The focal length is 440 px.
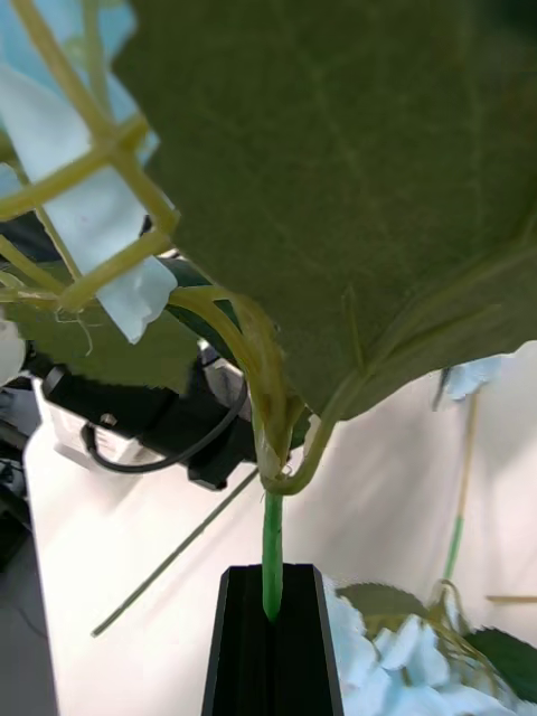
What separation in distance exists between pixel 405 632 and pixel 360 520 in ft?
0.550

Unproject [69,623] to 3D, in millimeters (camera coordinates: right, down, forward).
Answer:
(-254, 349, 573)

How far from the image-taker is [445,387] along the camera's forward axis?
16.29 inches

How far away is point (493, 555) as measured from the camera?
1.052 ft

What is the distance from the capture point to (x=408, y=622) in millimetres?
238

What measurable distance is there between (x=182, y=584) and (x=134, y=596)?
8.2 cm

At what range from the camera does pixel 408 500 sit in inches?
15.01

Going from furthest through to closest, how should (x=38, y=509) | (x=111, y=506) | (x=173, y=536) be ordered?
(x=38, y=509), (x=111, y=506), (x=173, y=536)

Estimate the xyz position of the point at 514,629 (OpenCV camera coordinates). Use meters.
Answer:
(0.169, 0.181, 0.292)

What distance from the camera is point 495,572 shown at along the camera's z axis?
31.5cm

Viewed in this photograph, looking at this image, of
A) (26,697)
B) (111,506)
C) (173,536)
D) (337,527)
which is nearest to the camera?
(337,527)

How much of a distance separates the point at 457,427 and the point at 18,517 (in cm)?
144.9

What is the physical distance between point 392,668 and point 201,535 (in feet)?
1.058

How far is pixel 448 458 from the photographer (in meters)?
0.379

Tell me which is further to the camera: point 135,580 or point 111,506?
point 111,506

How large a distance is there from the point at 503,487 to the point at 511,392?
83mm

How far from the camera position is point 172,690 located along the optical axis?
0.427 meters

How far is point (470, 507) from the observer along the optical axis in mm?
347

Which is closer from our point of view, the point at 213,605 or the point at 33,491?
the point at 213,605

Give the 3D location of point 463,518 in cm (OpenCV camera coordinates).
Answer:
(15.9, 12.6, 34.6)

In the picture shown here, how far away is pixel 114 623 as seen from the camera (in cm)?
52.3

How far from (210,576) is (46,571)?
355mm
